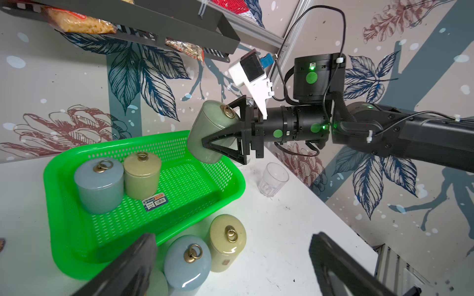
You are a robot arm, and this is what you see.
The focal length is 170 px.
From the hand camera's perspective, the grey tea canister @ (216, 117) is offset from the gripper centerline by 0.002 m up.
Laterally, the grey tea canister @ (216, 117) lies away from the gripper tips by 0.029 m to the left.
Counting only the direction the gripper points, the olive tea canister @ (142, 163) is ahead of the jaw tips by 0.261 m.
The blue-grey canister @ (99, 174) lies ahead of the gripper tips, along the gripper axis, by 0.207 m.
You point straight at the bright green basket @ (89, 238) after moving 0.279 m to the left and 0.209 m down.
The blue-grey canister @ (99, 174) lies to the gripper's left.
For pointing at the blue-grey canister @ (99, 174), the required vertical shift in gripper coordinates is down.
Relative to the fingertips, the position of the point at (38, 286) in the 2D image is lower.
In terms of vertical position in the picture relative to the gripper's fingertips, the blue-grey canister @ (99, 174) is further up.
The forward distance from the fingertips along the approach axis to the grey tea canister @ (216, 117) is 0.199 m.
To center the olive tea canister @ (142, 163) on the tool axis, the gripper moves 0.211 m to the left and 0.122 m down.
